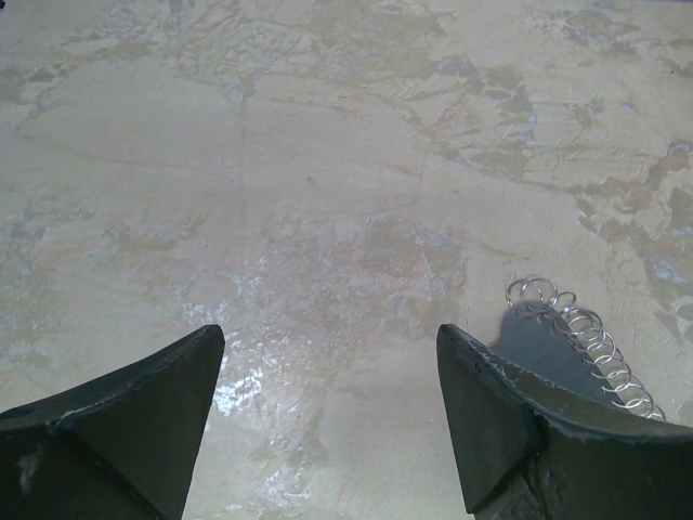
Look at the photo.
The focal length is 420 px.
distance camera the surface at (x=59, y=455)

Roughly 63 mm from the viewpoint.

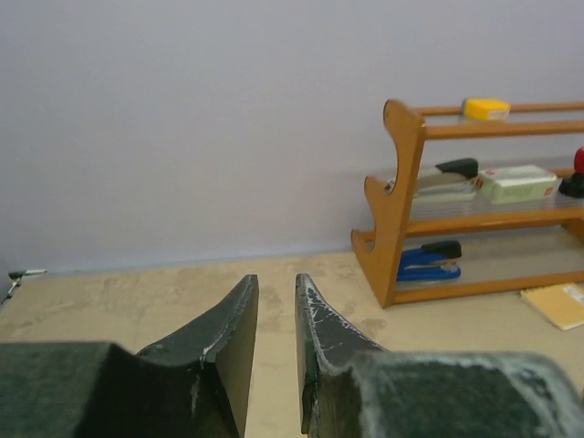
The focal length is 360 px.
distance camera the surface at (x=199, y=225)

Roughly 666 mm from the viewpoint.

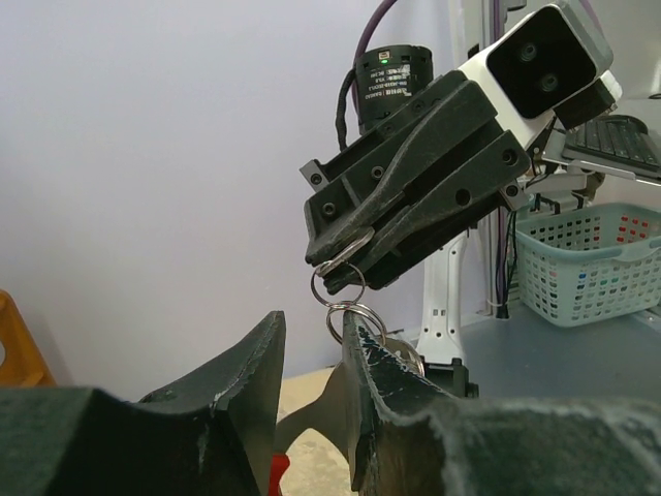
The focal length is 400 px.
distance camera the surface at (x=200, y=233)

Roughly 712 mm from the viewpoint.

